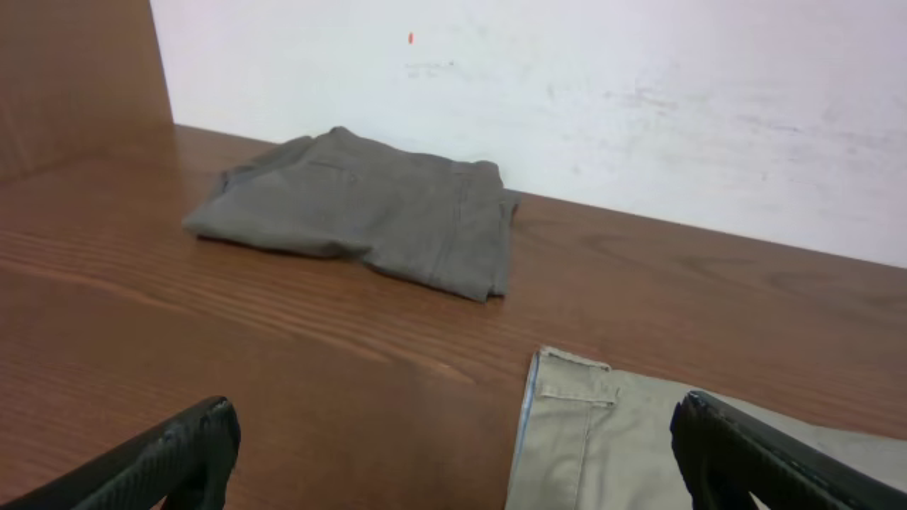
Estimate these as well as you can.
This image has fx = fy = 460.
1. How far laterally do the gripper fingers have to travel to be aligned with the khaki cloth at (593, 455)? Give it in millimeters.
78 right
2. In the direction the gripper is pointing, how far off is the khaki cloth at (593, 455)? Give it in millimeters. Number only.
113
